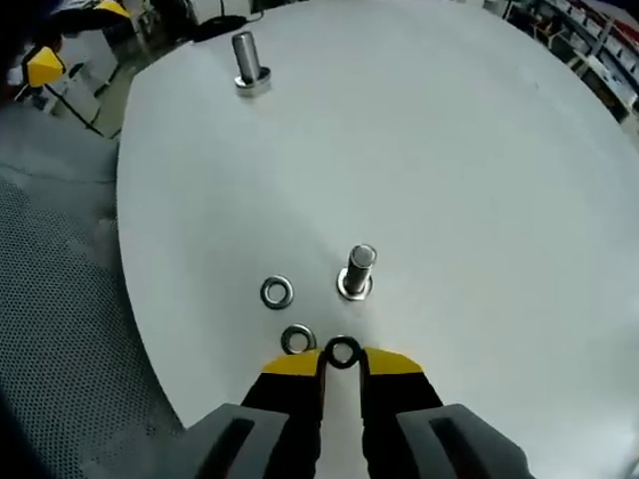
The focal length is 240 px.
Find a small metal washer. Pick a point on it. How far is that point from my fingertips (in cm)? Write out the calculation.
Where the fingertips would meet: pixel (352, 341), depth ≈ 12.8 cm
Small metal washer: pixel (276, 279), depth ≈ 13.8 cm
Forward = object depth - fingertip depth = 13.8 - 12.8 = 1.0 cm
Right of the fingertips ≈ -4.4 cm
Down from the fingertips ≈ -3.4 cm
Total distance = sqrt(forward^2 + right^2 + down^2) = sqrt(1.0^2 + (-4.4)^2 + (-3.4)^2) = 5.6 cm
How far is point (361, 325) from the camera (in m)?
0.129
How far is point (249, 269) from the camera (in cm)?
14.1
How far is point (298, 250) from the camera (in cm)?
14.4
